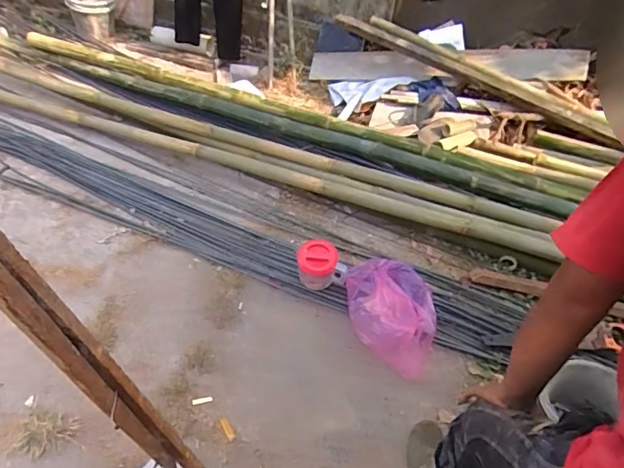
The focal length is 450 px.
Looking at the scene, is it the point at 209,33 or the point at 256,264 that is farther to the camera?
the point at 209,33

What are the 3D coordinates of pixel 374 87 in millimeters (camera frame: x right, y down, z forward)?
(306, -728, 2281)

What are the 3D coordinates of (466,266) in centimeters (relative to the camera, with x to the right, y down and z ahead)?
(57.6, 12.2, 175.6)

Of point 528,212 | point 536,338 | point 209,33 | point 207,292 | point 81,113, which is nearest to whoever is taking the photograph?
point 536,338

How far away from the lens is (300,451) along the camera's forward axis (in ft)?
4.221

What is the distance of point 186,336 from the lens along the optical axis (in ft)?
4.798

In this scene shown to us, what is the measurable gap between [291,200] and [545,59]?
1.320m

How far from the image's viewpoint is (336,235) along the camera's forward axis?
1.806 m

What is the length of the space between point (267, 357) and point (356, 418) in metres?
0.329

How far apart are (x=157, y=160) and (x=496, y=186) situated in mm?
1426

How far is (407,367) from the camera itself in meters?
1.449

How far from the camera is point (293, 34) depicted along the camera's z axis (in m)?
2.482

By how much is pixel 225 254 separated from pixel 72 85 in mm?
1293

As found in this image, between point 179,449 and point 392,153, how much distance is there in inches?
59.61

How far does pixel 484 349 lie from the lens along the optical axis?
1.532 m

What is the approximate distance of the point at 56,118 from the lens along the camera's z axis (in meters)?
2.059

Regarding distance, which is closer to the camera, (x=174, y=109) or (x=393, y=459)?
(x=393, y=459)

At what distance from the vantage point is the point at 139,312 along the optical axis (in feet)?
4.952

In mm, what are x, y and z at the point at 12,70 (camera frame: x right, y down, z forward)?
(-1566, -859, 2236)

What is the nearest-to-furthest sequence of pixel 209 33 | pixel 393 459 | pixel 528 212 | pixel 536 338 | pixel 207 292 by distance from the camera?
1. pixel 536 338
2. pixel 393 459
3. pixel 207 292
4. pixel 528 212
5. pixel 209 33

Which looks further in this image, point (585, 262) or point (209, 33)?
point (209, 33)

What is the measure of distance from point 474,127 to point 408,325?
1.087 meters

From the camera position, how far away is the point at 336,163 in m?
1.865
